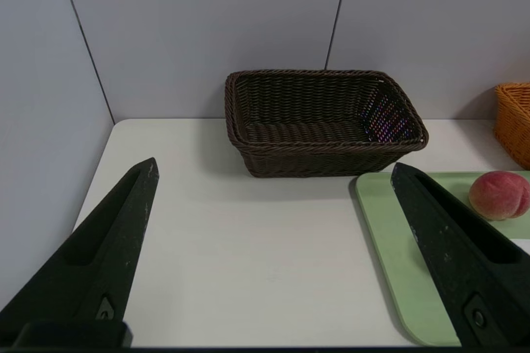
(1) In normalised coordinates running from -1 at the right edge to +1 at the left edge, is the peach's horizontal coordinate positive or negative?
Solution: negative
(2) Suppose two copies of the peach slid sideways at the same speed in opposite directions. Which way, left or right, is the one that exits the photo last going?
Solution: left
